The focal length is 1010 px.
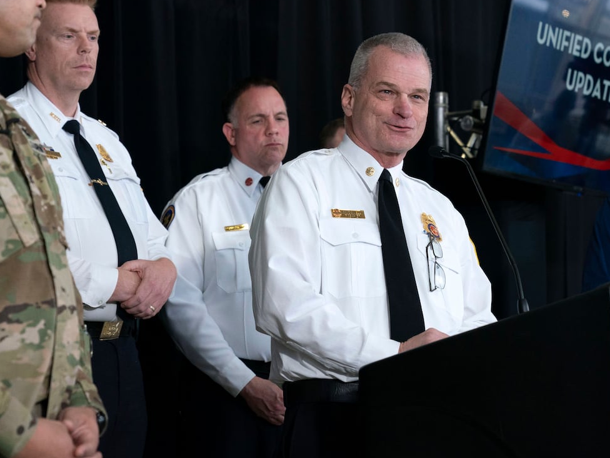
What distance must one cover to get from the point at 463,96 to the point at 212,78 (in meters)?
1.55

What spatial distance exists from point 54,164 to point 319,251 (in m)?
0.74

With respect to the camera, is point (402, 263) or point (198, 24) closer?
point (402, 263)

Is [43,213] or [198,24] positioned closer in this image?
[43,213]

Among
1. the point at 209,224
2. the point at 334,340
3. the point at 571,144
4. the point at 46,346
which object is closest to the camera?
the point at 46,346

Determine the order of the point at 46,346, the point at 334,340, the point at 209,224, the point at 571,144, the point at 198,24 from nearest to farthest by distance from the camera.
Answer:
the point at 46,346 → the point at 334,340 → the point at 209,224 → the point at 198,24 → the point at 571,144

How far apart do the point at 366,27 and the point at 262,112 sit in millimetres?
1293

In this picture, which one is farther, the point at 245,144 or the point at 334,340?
the point at 245,144

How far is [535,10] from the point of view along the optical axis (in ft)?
13.9

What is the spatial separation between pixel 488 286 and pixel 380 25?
7.28 feet

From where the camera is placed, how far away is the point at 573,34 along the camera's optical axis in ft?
14.7

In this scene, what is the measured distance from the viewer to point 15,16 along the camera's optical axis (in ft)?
5.13

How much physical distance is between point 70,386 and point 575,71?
11.6ft

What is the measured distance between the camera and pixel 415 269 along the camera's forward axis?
2.28 meters

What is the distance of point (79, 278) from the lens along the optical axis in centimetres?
227

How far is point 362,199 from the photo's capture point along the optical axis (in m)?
2.33

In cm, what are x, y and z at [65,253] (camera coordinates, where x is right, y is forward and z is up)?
(-37, 157, -4)

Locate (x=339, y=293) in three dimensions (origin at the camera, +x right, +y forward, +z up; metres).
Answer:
(0.08, 2.18, -0.14)

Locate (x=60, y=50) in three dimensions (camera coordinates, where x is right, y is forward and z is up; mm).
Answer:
(-640, 2637, 467)

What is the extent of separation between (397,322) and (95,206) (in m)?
0.86

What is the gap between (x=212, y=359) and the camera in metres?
2.93

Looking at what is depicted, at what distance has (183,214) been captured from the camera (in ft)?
10.5

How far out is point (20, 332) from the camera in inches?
56.1
